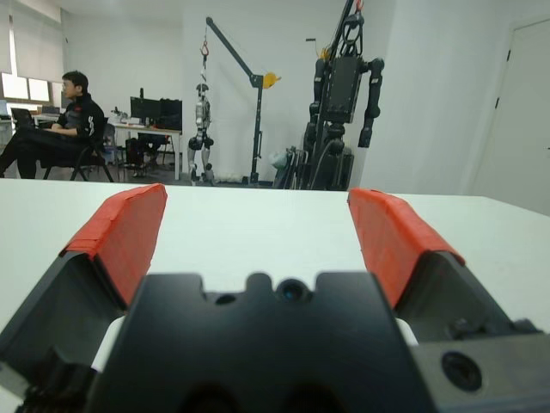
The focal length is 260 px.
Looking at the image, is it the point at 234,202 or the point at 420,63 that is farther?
the point at 420,63

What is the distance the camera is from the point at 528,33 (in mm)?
2199

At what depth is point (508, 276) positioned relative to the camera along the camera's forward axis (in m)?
0.33

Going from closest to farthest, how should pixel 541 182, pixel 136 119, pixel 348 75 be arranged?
1. pixel 348 75
2. pixel 541 182
3. pixel 136 119

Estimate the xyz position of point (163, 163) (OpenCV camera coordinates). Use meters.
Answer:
(-1.208, -0.667, 3.292)

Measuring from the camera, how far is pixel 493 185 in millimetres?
2571

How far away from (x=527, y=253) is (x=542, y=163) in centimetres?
269.9

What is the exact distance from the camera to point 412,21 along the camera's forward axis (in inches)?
91.04

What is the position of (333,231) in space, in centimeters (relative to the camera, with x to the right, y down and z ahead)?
(12.3, 2.6, 42.6)

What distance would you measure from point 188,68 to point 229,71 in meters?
0.43

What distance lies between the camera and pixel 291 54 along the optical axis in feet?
8.89

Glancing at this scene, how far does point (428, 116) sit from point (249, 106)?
181.3cm

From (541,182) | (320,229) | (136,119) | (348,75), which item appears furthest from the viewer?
(136,119)

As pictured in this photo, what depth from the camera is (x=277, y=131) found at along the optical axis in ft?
9.69

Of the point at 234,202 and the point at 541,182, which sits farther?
the point at 541,182

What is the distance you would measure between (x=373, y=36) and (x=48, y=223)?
10.546 feet

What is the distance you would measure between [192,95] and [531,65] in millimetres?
3209

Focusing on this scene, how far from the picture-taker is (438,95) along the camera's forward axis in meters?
2.51

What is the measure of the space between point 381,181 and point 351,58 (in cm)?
151.4

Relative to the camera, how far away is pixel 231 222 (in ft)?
1.39

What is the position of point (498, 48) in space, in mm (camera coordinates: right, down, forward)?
(2297, -1608, 2379)

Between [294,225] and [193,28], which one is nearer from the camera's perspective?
[294,225]

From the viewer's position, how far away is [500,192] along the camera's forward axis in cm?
250.4
